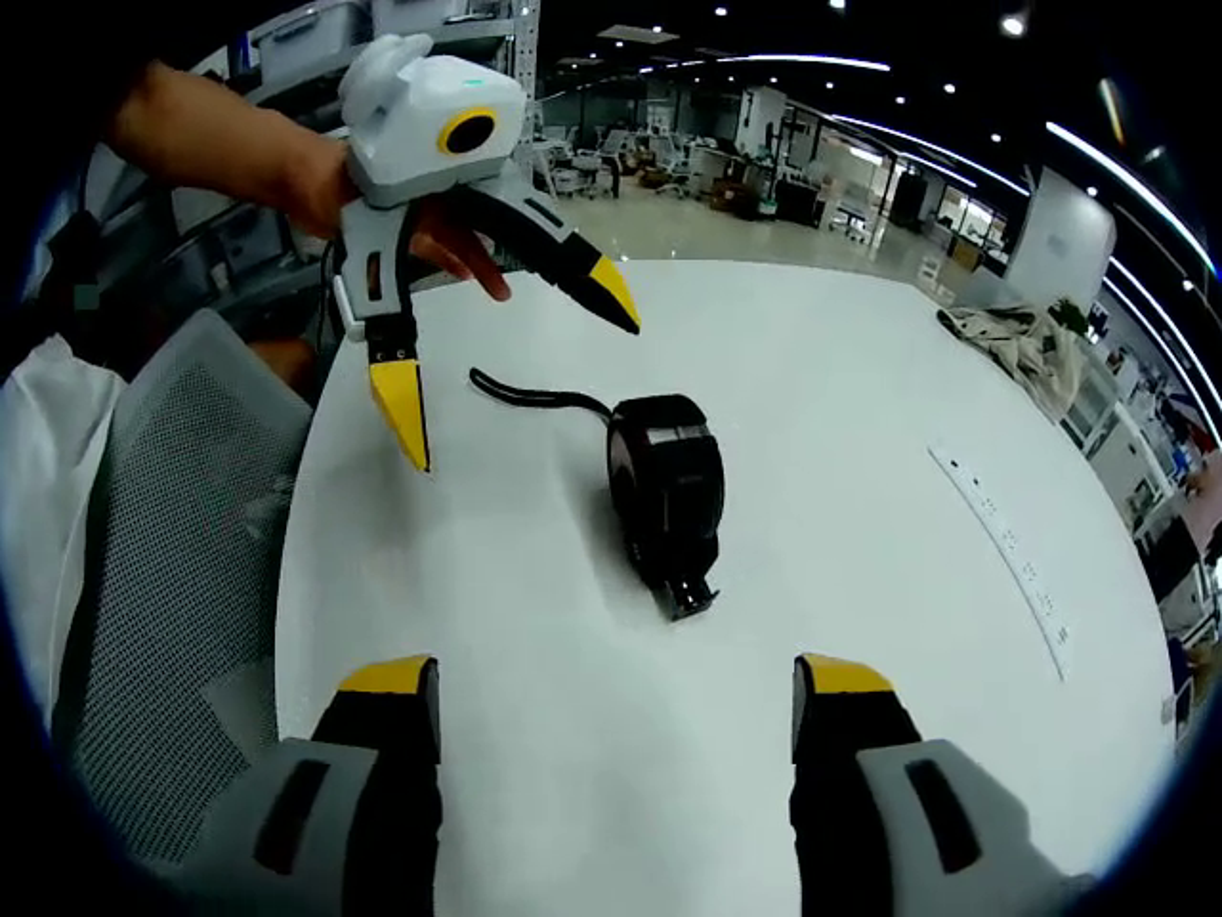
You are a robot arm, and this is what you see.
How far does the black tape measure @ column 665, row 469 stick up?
I'd say 8.4 cm.
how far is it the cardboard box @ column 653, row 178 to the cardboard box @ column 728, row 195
They're about 101.0 cm apart.
